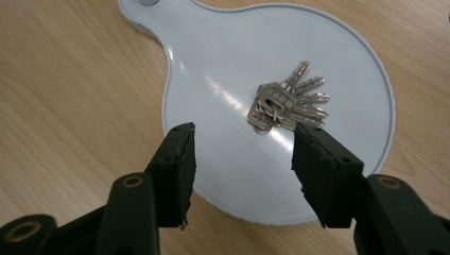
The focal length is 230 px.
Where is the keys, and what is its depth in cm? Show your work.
Pixel: (287, 104)
Edges: (255, 97), (327, 94)
Size in the image = sqrt((327 - 255)^2 + (97 - 94)^2) = 72 px
True size: about 5.3 cm
Depth = focal length * true size / size in the image = 230 * 5.3 / 72 = 16.9 cm
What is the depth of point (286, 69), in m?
0.177
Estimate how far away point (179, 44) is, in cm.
18.9
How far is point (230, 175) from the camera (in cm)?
16.4
